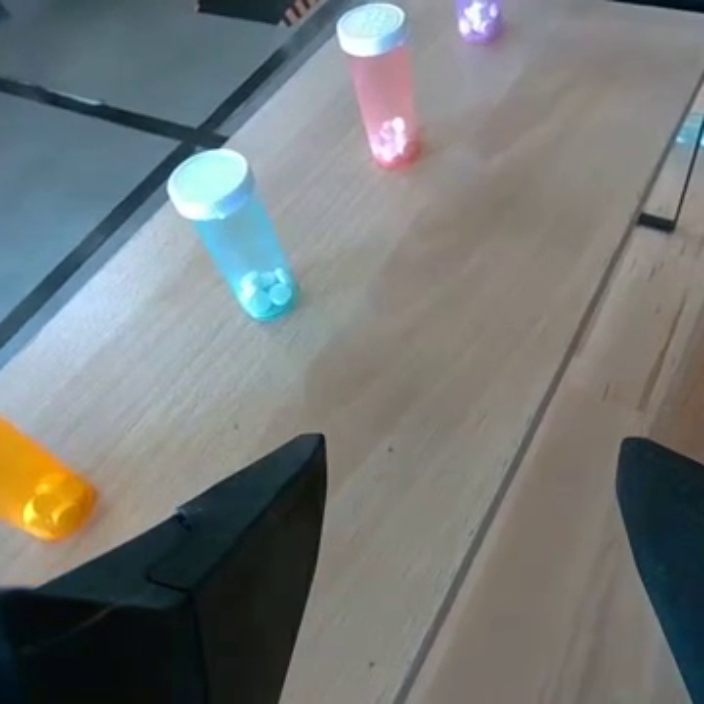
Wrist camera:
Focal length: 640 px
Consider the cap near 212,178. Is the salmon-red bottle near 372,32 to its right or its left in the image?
right

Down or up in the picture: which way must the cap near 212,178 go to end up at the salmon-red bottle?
up

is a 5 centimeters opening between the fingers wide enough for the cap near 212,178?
yes

